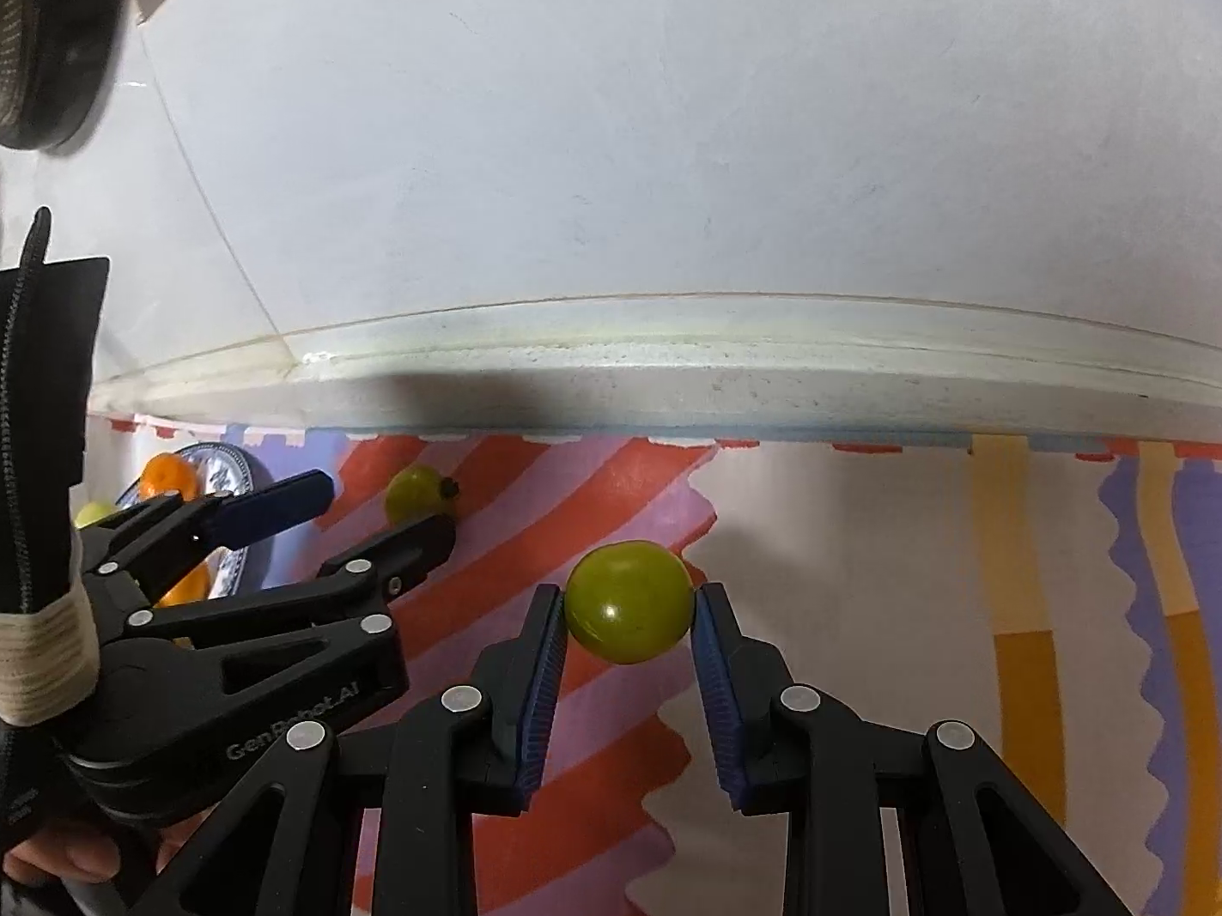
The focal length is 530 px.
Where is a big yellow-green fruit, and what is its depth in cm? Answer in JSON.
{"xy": [628, 596], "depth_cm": 10.8}
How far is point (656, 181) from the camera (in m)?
0.144
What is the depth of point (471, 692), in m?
0.078
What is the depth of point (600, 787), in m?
0.131
